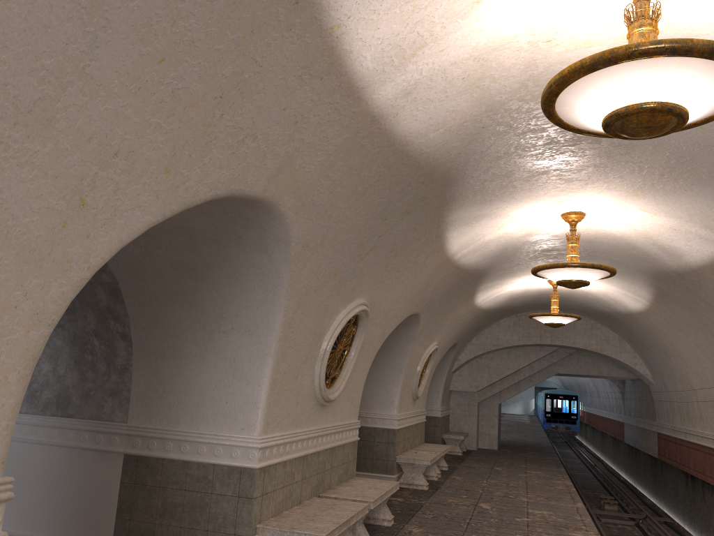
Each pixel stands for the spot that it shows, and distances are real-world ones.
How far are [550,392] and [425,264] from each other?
32.7m

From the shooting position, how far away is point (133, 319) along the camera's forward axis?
18.3ft

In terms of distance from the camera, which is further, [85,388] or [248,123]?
[85,388]

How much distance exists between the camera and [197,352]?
215 inches

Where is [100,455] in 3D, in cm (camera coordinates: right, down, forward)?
(-231, 169, 558)

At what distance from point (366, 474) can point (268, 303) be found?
6.66 meters

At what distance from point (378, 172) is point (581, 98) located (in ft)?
6.68

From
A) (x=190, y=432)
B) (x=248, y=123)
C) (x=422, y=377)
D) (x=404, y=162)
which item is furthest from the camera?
(x=422, y=377)

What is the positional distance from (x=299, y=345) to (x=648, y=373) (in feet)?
43.2

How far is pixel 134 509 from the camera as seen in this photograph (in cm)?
539

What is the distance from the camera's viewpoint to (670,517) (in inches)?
590

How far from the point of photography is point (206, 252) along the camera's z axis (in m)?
4.93

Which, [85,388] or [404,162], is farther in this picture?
[85,388]

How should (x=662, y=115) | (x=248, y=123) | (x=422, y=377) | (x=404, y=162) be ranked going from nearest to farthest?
(x=662, y=115)
(x=248, y=123)
(x=404, y=162)
(x=422, y=377)

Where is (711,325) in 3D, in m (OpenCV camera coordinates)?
(5.54, 0.90, 9.66)

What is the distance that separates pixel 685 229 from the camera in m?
7.27

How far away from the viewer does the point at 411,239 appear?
22.1 feet

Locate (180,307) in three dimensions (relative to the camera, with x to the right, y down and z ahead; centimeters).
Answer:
(-154, 34, 538)

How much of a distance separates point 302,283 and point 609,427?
23956 mm

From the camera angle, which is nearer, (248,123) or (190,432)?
(248,123)

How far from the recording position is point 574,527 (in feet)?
27.4

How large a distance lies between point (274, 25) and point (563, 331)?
50.1ft

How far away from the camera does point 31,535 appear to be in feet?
18.3
